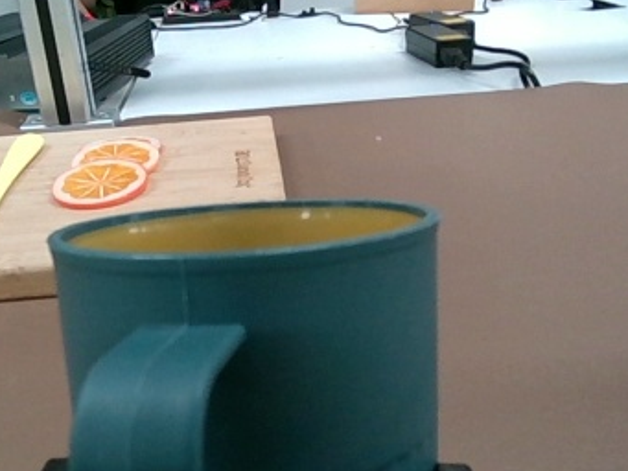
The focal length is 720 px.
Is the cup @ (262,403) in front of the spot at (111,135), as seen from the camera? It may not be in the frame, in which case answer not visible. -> Yes
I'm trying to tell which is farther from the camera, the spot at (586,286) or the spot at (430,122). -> The spot at (430,122)
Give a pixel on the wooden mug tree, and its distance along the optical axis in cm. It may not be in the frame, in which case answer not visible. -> not visible
